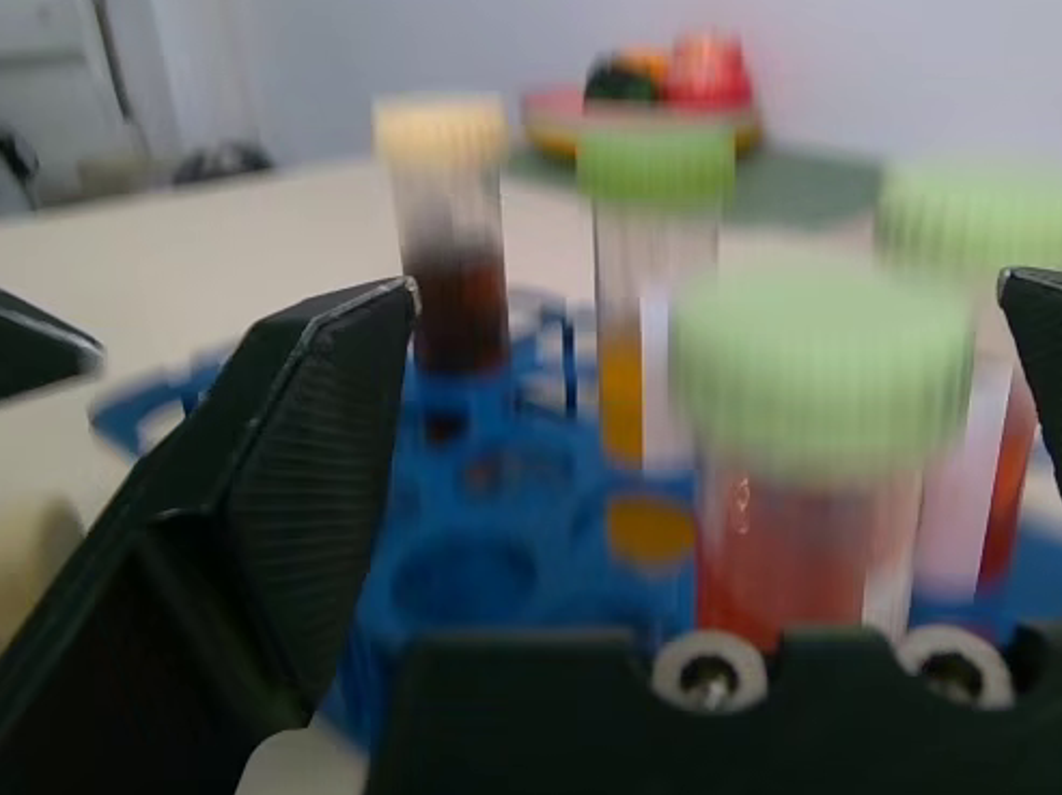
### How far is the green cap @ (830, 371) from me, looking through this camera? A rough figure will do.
8 centimeters.

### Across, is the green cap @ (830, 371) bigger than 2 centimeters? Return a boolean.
True

